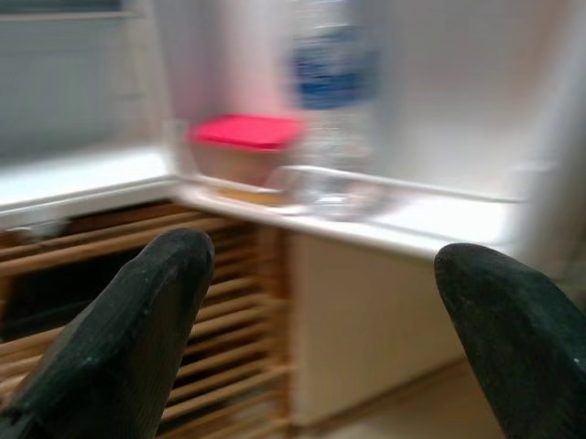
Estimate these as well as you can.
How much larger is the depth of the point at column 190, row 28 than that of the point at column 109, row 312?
0.263 m.
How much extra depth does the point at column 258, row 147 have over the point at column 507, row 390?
0.251 m.
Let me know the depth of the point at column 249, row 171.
0.345 m.
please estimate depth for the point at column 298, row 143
0.320 m.
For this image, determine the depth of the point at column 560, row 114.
0.229 m.
